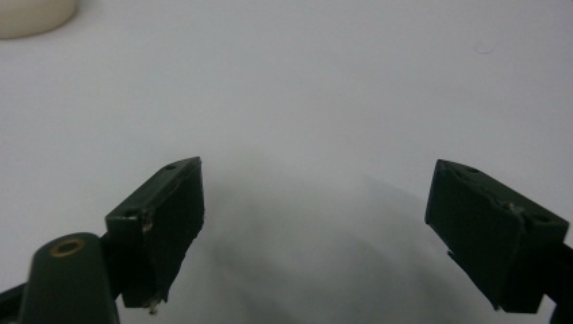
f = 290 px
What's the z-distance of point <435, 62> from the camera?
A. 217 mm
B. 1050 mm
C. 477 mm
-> A
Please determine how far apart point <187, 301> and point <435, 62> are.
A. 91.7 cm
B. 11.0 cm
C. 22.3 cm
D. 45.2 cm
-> C
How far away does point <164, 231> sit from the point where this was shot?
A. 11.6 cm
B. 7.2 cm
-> B
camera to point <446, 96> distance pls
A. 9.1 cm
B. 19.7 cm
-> B
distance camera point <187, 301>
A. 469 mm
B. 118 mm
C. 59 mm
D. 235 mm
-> B
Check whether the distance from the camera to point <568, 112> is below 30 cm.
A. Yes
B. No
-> A
